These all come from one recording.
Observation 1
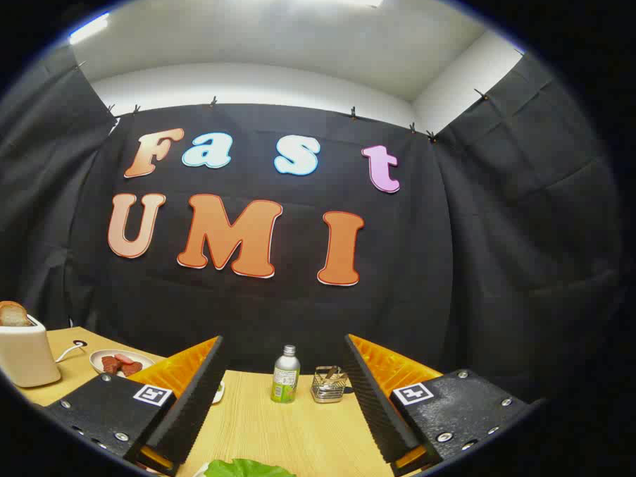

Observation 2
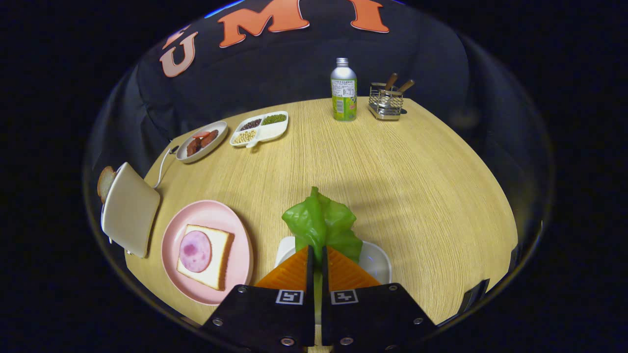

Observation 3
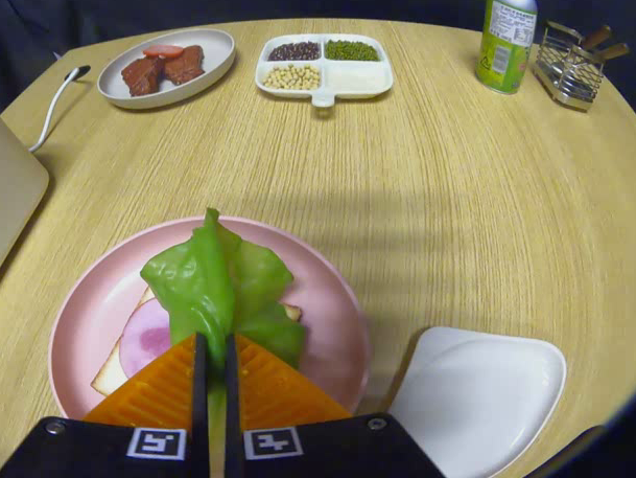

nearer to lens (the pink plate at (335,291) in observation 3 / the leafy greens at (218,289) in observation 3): the leafy greens
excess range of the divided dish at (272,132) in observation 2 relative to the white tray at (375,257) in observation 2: 0.205 metres
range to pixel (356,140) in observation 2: 0.321 metres
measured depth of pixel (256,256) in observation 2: 0.187 metres
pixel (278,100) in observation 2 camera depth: 0.580 metres
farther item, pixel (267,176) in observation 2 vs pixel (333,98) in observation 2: pixel (333,98) in observation 2
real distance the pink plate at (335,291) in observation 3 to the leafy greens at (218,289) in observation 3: 0.079 metres
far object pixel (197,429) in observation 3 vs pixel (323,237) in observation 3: pixel (323,237) in observation 3
